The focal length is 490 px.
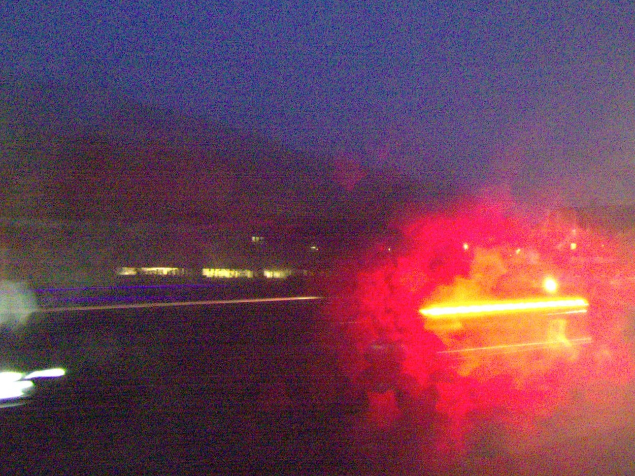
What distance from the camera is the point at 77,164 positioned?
21826 millimetres

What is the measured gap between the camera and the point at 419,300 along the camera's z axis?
3.02 meters

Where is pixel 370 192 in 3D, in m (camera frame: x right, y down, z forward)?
(3.34, -2.69, 29.82)

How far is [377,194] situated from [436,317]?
2676 cm

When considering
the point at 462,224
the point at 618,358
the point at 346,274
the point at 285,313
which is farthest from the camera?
the point at 618,358

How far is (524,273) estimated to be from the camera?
3579 mm

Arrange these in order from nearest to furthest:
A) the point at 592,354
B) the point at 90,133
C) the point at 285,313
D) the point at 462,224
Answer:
the point at 285,313, the point at 462,224, the point at 592,354, the point at 90,133

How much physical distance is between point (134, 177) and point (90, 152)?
7.10ft

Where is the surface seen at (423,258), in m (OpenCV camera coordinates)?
(0.70, 0.13, 3.14)

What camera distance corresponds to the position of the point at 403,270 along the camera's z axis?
334cm

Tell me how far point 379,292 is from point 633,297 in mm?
10367

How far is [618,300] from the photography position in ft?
35.4

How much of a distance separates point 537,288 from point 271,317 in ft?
7.00

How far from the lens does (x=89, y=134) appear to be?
72.0 feet

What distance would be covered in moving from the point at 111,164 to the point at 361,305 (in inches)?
876

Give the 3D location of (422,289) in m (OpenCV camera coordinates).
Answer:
(0.70, 0.32, 3.15)

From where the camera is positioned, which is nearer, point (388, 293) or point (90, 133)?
point (388, 293)

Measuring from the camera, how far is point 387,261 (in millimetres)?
3333

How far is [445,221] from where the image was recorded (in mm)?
3479

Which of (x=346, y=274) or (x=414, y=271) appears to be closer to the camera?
(x=346, y=274)

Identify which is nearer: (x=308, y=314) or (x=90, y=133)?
(x=308, y=314)

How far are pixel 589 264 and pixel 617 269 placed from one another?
2.34m

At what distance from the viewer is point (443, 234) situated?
3.39m
